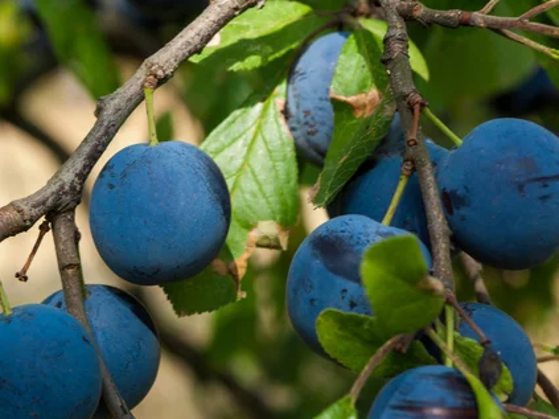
Please, the length of the green leaf @ x=250, y=193 (cm)? 5.0 cm
How wide is the green leaf @ x=250, y=193 where the fingers would close on it (cm)? 2.4 cm
